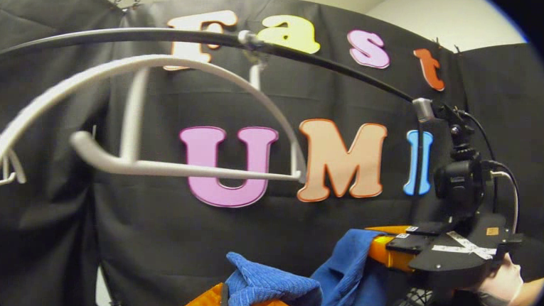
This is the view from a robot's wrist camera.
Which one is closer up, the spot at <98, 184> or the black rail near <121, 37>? the black rail near <121, 37>
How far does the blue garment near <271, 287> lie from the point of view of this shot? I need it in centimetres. 10.9cm
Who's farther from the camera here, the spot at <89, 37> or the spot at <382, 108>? the spot at <382, 108>
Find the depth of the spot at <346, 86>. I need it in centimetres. 73.2cm
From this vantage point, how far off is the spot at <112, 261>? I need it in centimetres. 59.9cm
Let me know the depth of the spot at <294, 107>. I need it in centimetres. 70.9cm
